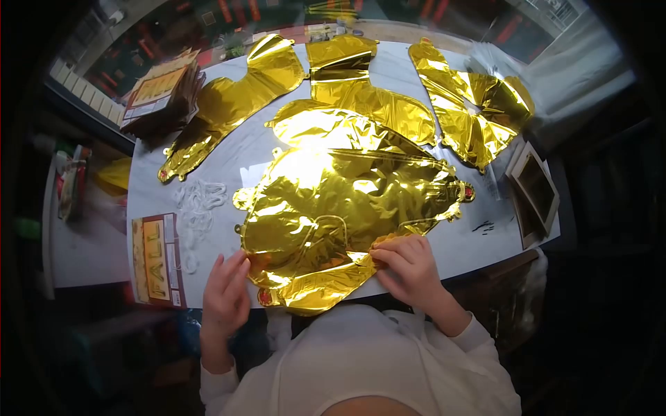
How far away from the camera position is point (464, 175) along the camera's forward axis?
0.38 meters

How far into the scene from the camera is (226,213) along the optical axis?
35.0 cm

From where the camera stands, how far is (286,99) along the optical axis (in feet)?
1.25

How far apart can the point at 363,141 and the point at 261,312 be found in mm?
640

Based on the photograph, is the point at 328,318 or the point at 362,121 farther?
the point at 328,318

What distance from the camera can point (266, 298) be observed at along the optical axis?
1.091 feet

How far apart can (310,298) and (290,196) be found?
0.17 meters

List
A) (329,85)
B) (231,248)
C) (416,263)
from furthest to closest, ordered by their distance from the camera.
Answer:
(329,85) → (231,248) → (416,263)

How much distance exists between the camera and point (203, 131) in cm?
36.4

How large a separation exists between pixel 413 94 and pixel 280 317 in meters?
0.64

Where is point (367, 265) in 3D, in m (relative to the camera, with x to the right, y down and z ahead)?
(0.046, 0.073, 0.347)

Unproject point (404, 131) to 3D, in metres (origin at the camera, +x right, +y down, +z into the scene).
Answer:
(0.126, -0.176, 0.379)

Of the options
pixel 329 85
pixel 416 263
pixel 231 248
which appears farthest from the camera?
pixel 329 85

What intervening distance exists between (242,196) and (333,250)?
19.0 cm

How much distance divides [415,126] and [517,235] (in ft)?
1.13

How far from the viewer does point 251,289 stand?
13.44 inches

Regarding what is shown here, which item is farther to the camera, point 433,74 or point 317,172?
point 433,74

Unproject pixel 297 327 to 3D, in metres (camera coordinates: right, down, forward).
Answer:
(-0.102, 0.258, 0.464)

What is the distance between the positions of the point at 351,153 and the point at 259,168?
16.9 cm

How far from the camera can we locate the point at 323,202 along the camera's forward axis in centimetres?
36.1

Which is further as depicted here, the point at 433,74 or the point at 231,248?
the point at 433,74

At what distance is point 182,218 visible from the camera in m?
0.34

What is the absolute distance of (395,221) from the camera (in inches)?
14.31
